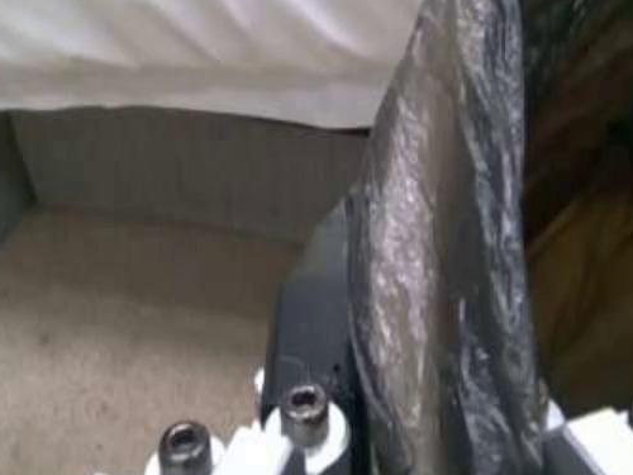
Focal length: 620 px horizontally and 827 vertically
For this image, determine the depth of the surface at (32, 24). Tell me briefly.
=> That's 552 mm.
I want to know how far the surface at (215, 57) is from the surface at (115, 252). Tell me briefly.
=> My estimate is 356 mm.
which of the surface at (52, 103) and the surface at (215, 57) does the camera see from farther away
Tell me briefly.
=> The surface at (52, 103), I'd say.
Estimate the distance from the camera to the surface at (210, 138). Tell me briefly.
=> The depth is 755 mm.
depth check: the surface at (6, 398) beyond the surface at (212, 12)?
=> yes
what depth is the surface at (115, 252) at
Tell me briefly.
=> Depth: 808 mm.
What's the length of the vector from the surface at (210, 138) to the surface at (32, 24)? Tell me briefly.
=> Approximately 244 mm.
